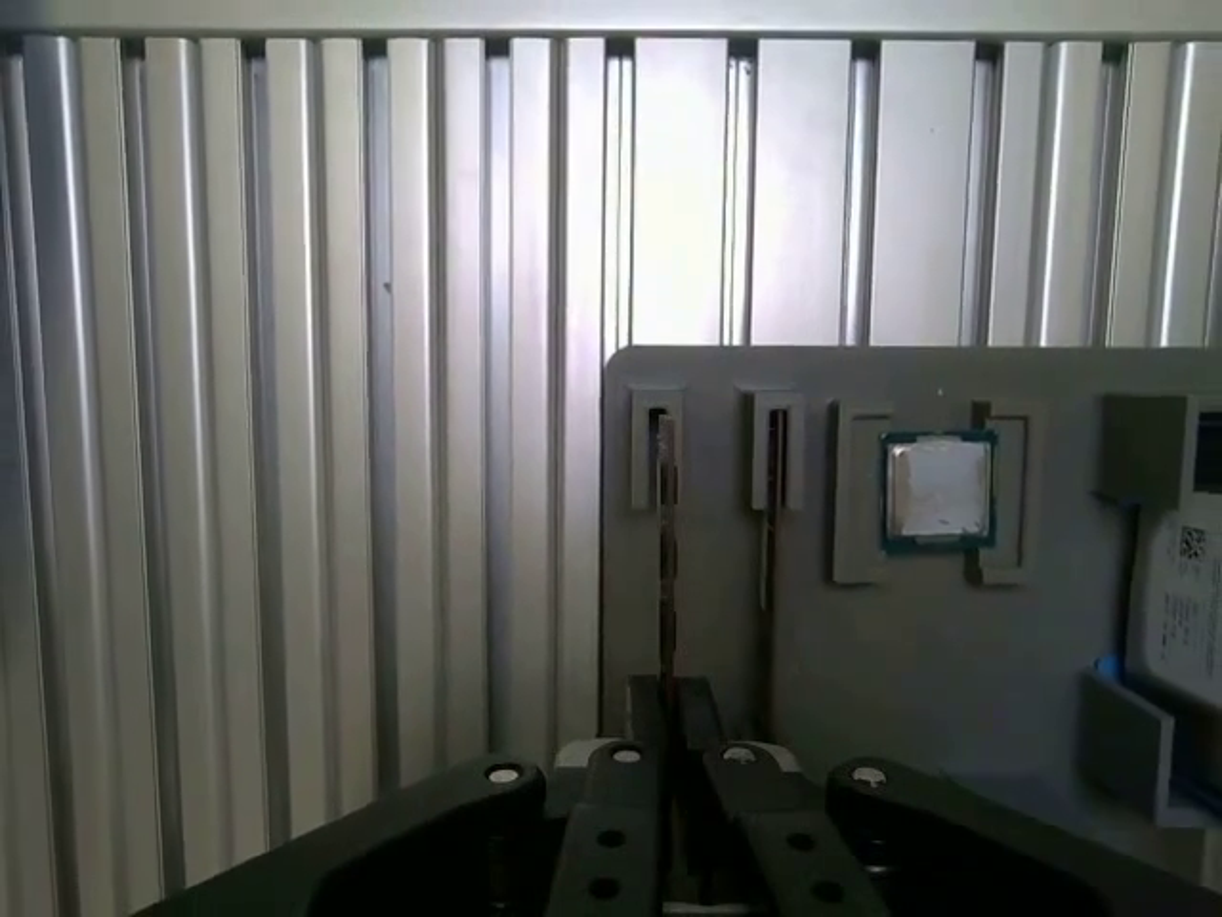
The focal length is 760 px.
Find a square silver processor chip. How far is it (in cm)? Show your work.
Location: (940, 476)
Opposite edges: (938, 436), (938, 539)
Size in pixels = 539 - 436 = 103 px
Actual size: about 3.2 cm
Distance from the camera = focal length * actual size / size in pixels = 760 * 3.2 / 103 = 23.6 cm
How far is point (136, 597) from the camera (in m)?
0.256
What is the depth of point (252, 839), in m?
0.265
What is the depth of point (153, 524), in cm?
25.5
